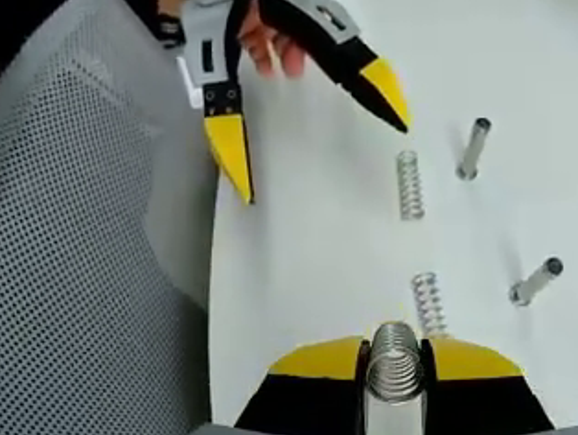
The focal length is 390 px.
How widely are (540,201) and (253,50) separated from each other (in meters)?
0.253

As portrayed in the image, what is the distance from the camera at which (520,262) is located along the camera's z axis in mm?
235

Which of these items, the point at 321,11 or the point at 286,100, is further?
the point at 286,100

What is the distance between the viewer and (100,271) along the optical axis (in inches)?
9.04

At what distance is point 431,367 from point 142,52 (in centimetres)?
29.4

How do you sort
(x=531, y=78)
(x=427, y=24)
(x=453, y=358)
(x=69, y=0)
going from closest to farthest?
1. (x=453, y=358)
2. (x=69, y=0)
3. (x=531, y=78)
4. (x=427, y=24)

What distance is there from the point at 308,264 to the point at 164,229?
113mm

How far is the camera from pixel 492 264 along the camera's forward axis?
0.239 m

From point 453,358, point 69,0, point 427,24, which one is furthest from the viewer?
point 427,24

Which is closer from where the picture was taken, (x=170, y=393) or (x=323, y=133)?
(x=170, y=393)

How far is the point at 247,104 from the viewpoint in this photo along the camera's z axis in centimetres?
35.4

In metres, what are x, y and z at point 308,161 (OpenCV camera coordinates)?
(0.015, -0.045, 0.309)

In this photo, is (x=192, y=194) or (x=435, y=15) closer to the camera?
(x=192, y=194)

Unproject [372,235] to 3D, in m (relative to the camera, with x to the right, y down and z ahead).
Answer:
(0.058, 0.013, 0.268)

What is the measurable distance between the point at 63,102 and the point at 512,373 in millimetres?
267

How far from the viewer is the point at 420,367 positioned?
11.0cm

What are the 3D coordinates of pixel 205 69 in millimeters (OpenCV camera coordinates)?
(-51, -81, 208)

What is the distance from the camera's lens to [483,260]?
9.54 inches

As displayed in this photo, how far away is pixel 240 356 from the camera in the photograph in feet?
0.809

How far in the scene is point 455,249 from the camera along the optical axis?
0.821ft

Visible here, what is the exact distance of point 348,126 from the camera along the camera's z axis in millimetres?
319

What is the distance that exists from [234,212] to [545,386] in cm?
25.2

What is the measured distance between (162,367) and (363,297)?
0.148 m
